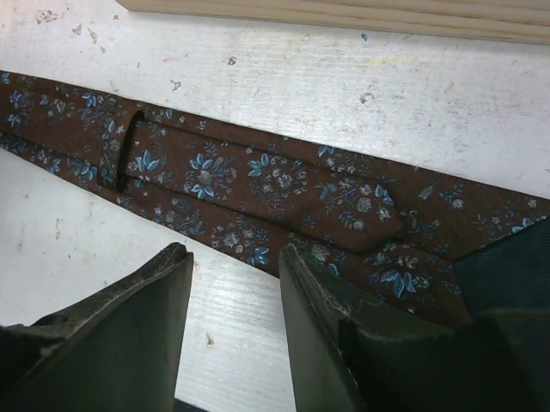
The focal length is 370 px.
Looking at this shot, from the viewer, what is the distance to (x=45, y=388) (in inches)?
1.80

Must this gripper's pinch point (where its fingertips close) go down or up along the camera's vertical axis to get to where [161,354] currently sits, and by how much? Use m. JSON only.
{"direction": "down", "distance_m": 0.022}

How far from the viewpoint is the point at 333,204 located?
17.7 centimetres

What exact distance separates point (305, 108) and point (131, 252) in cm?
13.1

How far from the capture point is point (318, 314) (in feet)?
0.272

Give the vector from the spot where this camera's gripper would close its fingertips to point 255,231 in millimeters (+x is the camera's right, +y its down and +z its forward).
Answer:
(6, -5, 43)

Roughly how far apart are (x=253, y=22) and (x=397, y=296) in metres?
0.160

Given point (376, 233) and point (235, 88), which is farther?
point (235, 88)

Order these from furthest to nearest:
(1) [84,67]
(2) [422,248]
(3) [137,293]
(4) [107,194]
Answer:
(1) [84,67] → (4) [107,194] → (2) [422,248] → (3) [137,293]

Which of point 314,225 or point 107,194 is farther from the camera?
point 107,194

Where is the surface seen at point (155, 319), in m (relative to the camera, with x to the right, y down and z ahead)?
(-0.030, 0.028, 0.089)

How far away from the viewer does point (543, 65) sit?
0.167m

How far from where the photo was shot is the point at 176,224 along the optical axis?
20.6 centimetres

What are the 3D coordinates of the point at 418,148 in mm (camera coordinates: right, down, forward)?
(66, -27, 178)

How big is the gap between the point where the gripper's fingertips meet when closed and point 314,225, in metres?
0.048

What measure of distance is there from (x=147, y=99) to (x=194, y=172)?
63 mm

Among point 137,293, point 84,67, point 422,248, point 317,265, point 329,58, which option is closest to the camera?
point 137,293

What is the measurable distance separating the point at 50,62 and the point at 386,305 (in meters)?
0.276

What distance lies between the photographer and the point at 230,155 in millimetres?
195

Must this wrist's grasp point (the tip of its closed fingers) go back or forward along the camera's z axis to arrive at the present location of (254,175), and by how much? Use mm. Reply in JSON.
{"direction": "forward", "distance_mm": 42}

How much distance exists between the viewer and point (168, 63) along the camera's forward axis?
8.69 inches

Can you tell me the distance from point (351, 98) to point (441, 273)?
92 mm

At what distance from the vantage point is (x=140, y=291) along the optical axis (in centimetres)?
8.9

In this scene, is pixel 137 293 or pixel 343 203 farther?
pixel 343 203

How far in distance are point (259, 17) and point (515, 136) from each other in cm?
13.6

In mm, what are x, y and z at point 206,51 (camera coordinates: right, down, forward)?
(-40, -90, 214)

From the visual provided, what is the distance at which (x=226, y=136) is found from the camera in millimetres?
199
